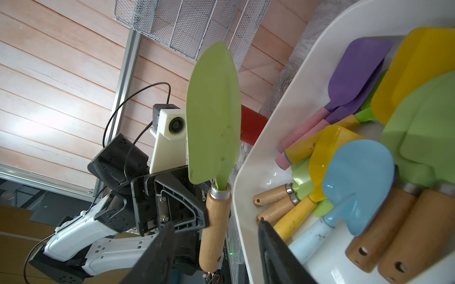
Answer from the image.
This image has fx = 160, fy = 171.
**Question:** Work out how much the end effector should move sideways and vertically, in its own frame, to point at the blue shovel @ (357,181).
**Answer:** right by 14.2 cm, down by 2.0 cm

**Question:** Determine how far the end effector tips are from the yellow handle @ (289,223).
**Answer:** 18.8 cm

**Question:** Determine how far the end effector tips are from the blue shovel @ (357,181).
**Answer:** 15.8 cm

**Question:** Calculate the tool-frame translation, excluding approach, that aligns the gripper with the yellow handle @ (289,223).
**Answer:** right by 10.5 cm, down by 12.1 cm

